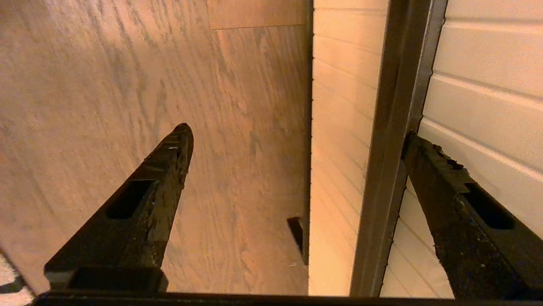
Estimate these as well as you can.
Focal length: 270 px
### Quick one: depth of the wooden floor near 127,84?
approx. 338 mm

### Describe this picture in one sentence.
Two dark gripper fingers are held open over a brown wood-grain surface, beside pale ridged panels with a dark strip running between them.

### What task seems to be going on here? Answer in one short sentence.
The open gripper seems to be reaching towards the dark strip by the pale panels, though the exact task isn't clear.

### How far is point 212,192 from the wooden floor near 127,84?
approx. 197 mm

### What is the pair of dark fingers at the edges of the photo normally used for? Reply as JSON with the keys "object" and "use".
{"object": "gripper fingers", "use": "grasping and holding things"}

